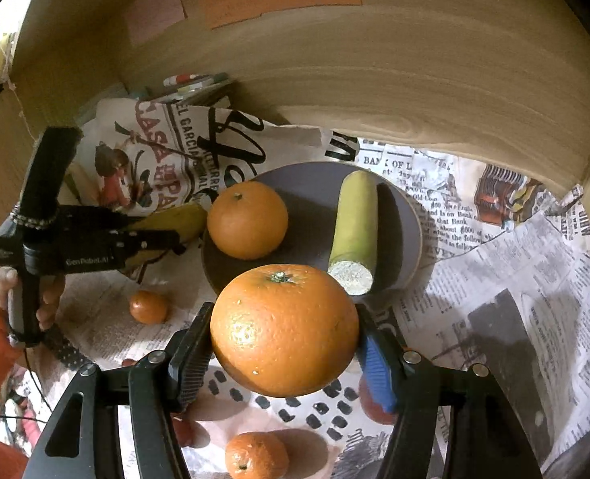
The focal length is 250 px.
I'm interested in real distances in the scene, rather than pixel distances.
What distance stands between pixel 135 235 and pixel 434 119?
12.91 inches

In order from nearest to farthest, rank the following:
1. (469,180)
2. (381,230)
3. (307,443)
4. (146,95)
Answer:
1. (307,443)
2. (381,230)
3. (469,180)
4. (146,95)

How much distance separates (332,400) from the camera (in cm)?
13.6

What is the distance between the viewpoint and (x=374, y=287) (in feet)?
0.577

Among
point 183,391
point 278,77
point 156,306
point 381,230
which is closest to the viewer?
point 183,391

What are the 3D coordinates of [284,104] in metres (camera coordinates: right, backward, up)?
(-0.012, -0.302, 0.183)

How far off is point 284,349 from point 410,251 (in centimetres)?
14.9

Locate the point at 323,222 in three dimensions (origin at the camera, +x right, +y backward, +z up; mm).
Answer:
(27, -234, 16)

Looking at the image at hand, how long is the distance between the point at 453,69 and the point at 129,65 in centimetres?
51.9

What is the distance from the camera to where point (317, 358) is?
76 mm

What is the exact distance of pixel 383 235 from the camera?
20.8cm

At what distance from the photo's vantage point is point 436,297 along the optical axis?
0.170m

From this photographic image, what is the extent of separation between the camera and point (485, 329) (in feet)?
0.469

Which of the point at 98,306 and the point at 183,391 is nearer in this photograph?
the point at 183,391

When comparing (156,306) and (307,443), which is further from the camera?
(156,306)

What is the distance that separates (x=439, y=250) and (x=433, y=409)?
183mm

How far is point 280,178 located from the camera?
10.78 inches

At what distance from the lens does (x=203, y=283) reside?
8.43 inches

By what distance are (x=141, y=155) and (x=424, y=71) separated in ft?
1.219

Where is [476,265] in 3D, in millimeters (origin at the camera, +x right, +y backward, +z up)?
(166, -182, -22)

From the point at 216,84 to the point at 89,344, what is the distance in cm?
34.2

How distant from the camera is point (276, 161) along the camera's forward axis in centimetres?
30.4

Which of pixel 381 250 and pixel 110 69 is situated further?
pixel 110 69
